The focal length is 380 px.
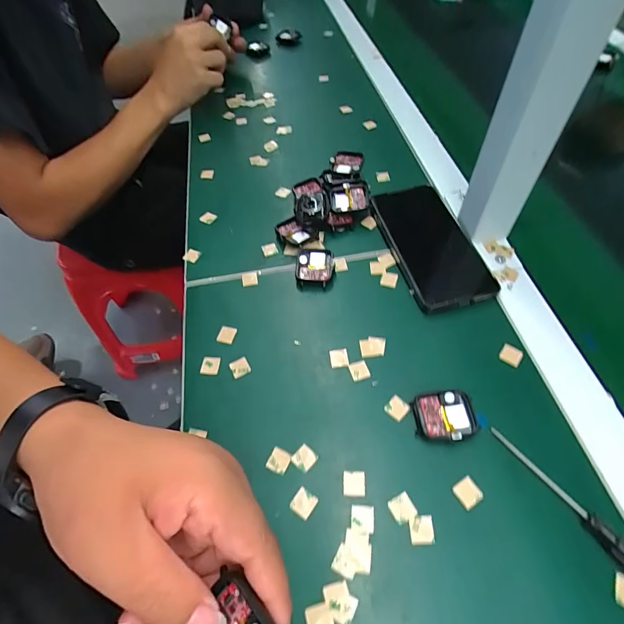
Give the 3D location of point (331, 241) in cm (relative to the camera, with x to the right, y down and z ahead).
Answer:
(2.1, -7.7, 41.9)

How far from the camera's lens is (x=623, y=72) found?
0.996m

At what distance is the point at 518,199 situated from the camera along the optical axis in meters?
0.366

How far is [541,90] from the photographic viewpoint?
0.908ft

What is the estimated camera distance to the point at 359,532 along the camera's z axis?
0.844ft

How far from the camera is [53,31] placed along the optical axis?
0.550 metres

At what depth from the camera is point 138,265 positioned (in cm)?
77.3

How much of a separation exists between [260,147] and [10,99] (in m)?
0.300

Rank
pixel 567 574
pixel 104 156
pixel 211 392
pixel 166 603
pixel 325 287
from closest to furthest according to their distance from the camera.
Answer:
pixel 166 603
pixel 567 574
pixel 211 392
pixel 325 287
pixel 104 156

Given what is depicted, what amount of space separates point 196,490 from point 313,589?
131 millimetres

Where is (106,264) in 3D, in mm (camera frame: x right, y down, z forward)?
(-425, -98, 787)

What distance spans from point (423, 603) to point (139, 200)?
0.731 m

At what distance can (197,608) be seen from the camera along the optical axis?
0.530 ft

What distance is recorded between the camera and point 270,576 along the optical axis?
0.556 feet

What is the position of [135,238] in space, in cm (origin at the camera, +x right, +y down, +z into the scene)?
(-34.4, -14.4, 74.4)

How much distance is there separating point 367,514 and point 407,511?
0.090ft

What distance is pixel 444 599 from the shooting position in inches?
9.19

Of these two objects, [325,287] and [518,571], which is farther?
[325,287]

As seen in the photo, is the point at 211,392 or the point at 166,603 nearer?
the point at 166,603

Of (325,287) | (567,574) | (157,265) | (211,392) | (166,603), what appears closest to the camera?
(166,603)

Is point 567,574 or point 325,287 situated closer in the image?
point 567,574

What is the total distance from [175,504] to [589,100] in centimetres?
139.7
